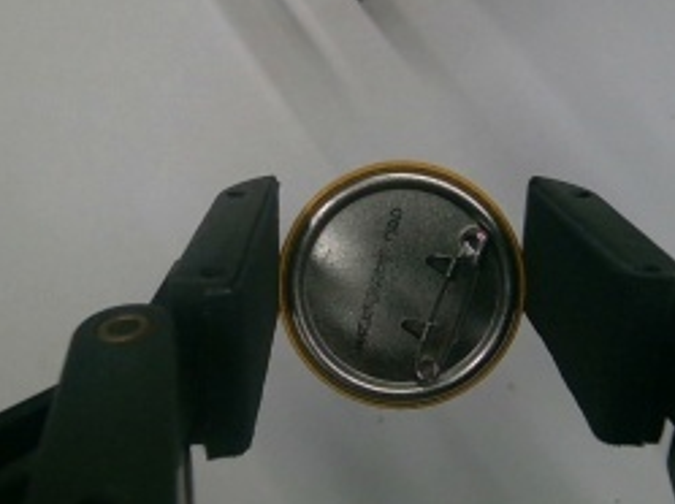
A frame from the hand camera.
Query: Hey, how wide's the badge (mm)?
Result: 35 mm
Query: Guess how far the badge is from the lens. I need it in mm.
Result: 86 mm
